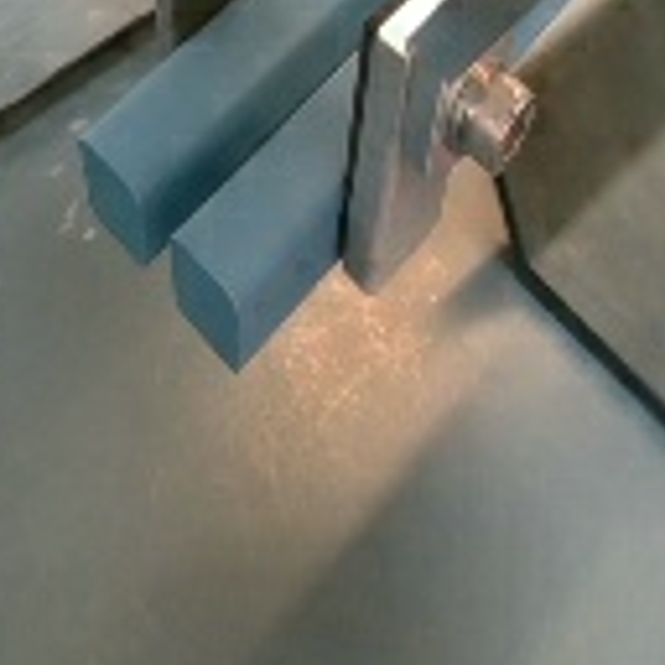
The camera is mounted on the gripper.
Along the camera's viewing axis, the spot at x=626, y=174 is 27.6 cm out.
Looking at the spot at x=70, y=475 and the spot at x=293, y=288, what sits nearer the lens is the spot at x=293, y=288.
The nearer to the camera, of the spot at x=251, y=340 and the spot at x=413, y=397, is the spot at x=251, y=340.
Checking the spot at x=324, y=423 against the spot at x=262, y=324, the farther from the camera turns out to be the spot at x=324, y=423.
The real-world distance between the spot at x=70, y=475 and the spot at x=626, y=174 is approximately 19.0 cm.
